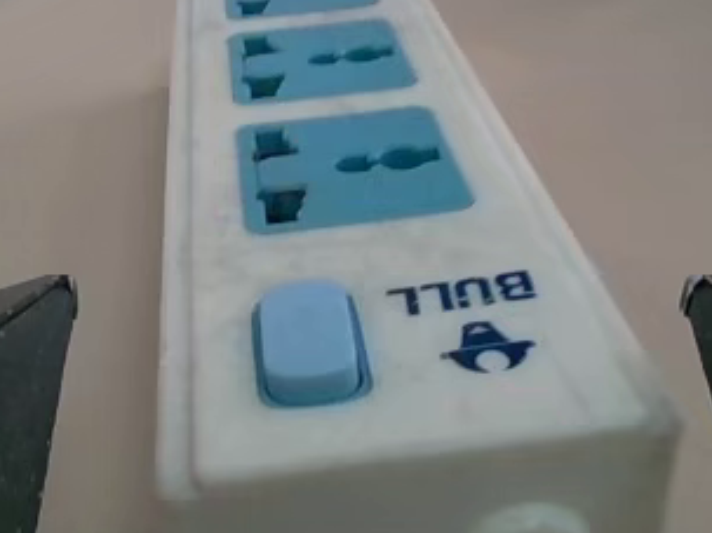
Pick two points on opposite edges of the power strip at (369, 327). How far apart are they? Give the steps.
Real span ≈ 4.9 cm
Edge pixels: (161, 345), (613, 306)
Apparent span = √((613 - 161)² + (345 - 306)²) = 454 px
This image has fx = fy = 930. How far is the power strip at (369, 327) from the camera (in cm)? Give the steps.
Depth = focal length × real span / apparent span = 930 × 4.9 / 454 = 10.0 cm
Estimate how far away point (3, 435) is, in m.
0.085
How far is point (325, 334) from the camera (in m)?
0.096
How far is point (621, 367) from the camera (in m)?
0.092
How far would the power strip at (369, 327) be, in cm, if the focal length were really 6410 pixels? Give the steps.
Depth = focal length × real span / apparent span = 6410 × 4.9 / 454 = 69.2 cm
